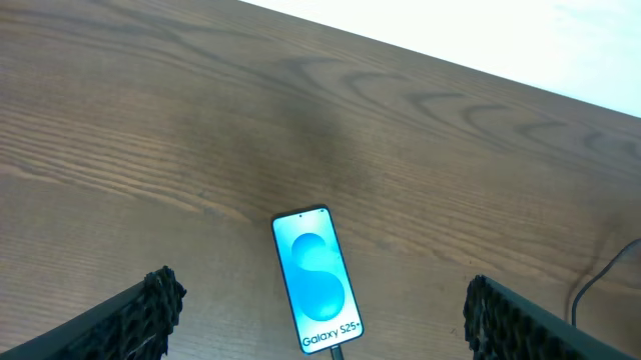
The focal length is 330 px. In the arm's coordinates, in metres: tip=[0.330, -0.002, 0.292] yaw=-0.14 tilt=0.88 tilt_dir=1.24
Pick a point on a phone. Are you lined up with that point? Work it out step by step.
Phone: at (326, 314)
Spot straight below the gripper: (262, 312)
Error right in the image ~ 0.071 m
Error up in the image ~ -0.002 m
Image right, in the arm's axes = (cos(yaw), sin(yaw)) = (cos(-0.14), sin(-0.14)) = (0.990, -0.140)
Image up, in the arm's axes = (-sin(yaw), cos(yaw)) = (0.140, 0.990)
Move = error right * image right + error up * image up = 0.071 * (0.990, -0.140) + (-0.002) * (0.140, 0.990) = (0.070, -0.012) m
Target = tip + move = (0.330, -0.002) + (0.070, -0.012) = (0.400, -0.014) m
Distance to move = sqrt(0.070**2 + (-0.012)**2) = 0.071 m
Lined up (within 0.02 m)? 0.071 >= 0.02, so no
